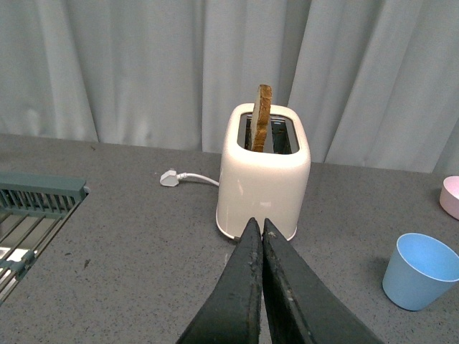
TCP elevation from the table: 11.0 in
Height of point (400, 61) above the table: 9.9 in
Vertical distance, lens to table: 13.8 in
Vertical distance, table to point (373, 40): 11.3 in
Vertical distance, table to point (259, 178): 5.4 in
